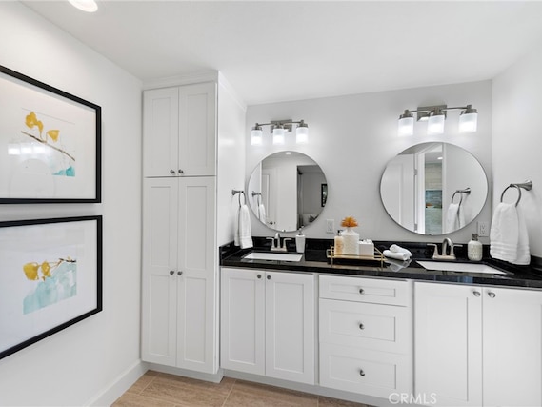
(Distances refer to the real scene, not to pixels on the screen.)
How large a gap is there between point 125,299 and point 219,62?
1.89 meters

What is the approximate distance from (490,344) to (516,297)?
325mm

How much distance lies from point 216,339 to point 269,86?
210 cm

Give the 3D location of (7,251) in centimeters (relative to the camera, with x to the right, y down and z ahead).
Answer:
(-123, 22, 119)

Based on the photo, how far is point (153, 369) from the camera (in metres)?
2.16

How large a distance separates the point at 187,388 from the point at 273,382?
0.66 meters

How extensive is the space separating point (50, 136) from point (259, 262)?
58.8 inches

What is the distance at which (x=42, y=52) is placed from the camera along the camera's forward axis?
1.39 metres

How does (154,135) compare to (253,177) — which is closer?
(154,135)

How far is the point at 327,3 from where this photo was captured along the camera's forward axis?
4.30 ft

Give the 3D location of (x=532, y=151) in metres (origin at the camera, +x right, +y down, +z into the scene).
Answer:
(1.71, -0.34, 1.75)

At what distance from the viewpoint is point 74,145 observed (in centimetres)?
153

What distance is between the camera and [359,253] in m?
2.06

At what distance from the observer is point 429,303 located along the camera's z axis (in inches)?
66.8

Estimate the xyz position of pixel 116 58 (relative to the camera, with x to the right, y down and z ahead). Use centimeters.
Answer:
(-108, -101, 180)

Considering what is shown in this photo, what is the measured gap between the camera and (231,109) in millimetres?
2296

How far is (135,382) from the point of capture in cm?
201

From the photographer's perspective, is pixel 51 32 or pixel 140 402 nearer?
pixel 51 32

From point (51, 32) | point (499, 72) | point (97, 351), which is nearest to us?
point (51, 32)

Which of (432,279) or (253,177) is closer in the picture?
(432,279)

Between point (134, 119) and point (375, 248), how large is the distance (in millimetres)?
2288

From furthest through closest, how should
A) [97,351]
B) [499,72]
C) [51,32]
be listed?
[499,72] > [97,351] > [51,32]

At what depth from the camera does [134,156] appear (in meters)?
2.04
